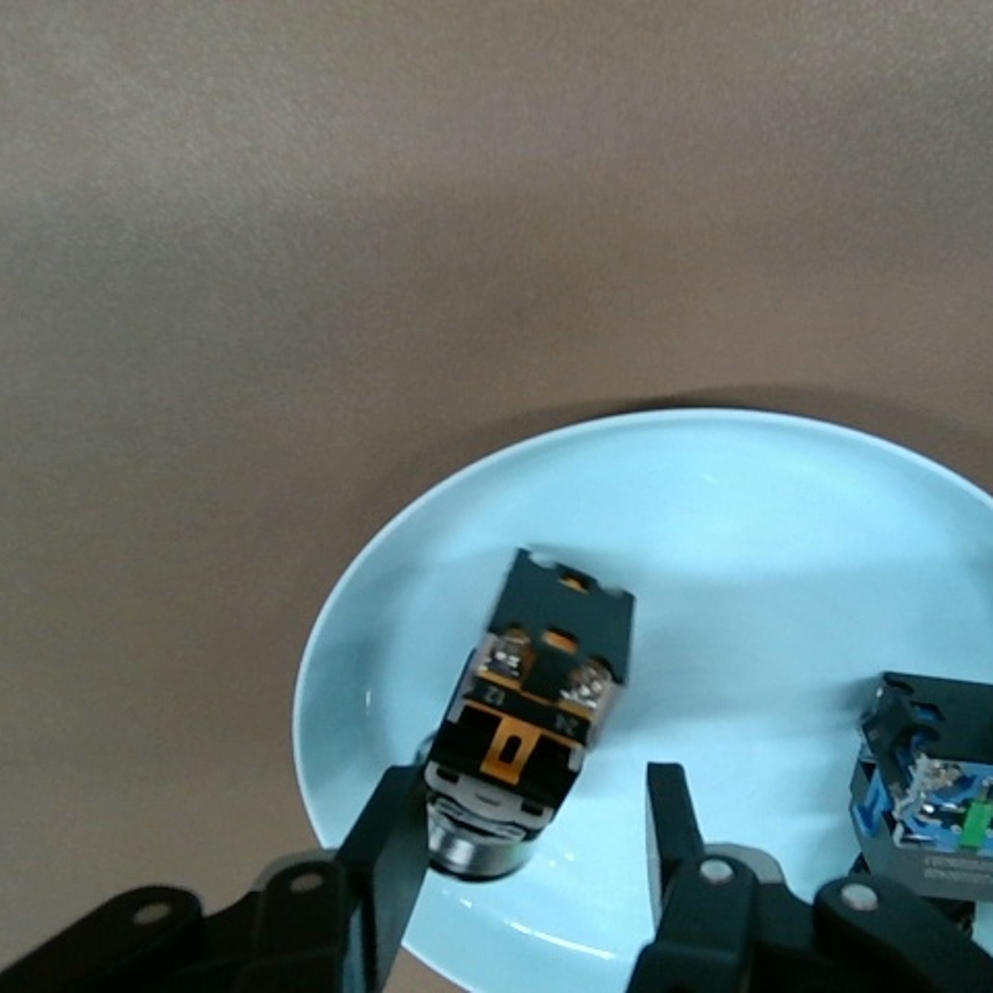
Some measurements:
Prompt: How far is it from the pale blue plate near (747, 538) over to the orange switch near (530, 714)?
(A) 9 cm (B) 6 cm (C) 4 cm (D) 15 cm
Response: B

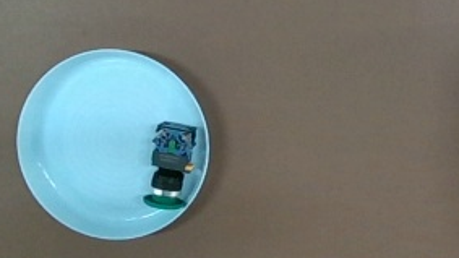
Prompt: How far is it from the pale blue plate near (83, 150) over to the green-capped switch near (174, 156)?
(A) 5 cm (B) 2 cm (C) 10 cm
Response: C

